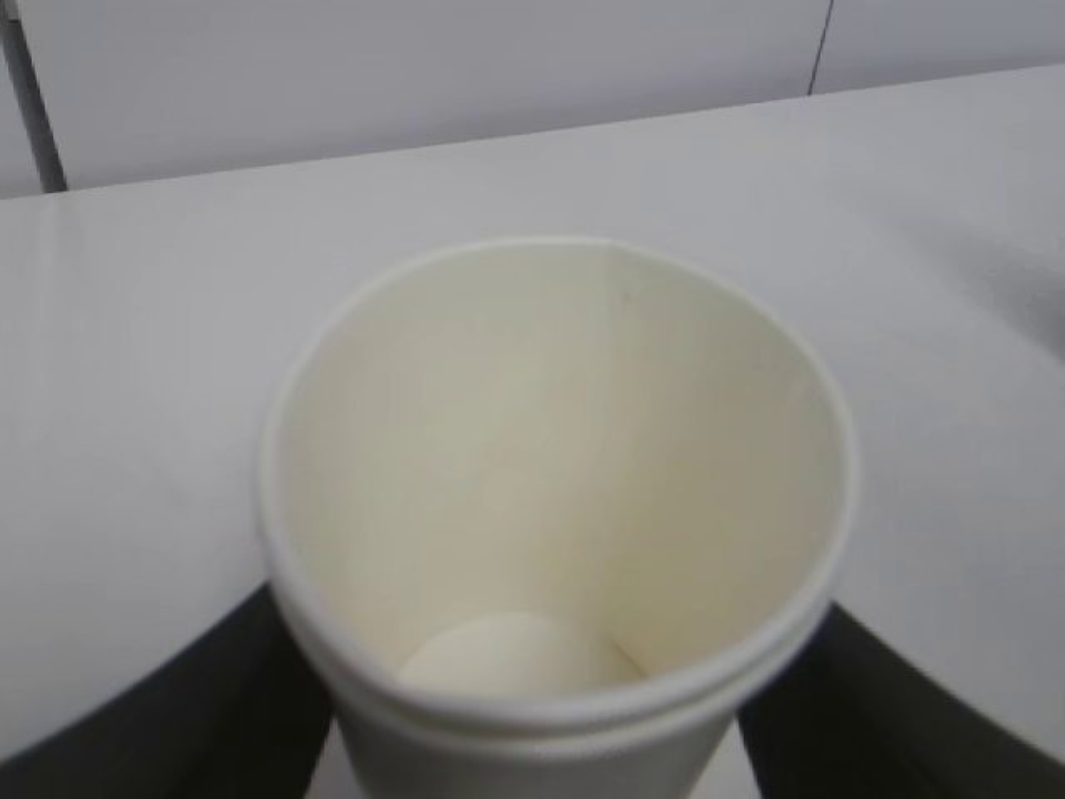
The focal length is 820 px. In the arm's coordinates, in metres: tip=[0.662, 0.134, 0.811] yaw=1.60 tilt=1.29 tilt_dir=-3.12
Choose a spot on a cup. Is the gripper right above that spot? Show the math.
Cup: pixel (559, 470)
Where the gripper would land: (534, 744)
Offset right in the picture ≈ 0.003 m
Offset up in the picture ≈ 0.021 m
Picture right, in the arm's axes = (cos(yaw), sin(yaw)) = (cos(1.60), sin(1.60)) = (-0.029, 1.000)
Picture up, in the arm's axes = (-sin(yaw), cos(yaw)) = (-1.000, -0.029)
Move = offset right · picture right + offset up · picture up = 0.003 · (-0.029, 1.000) + 0.021 · (-1.000, -0.029) = (-0.021, 0.002) m
Goal = tip + move = (0.662, 0.134) + (-0.021, 0.002) = (0.641, 0.136) m
Distance to move = √((-0.021)² + 0.002²) = 0.021 m
Lined up (within 0.02 m)? 0.021 ≥ 0.02, so no
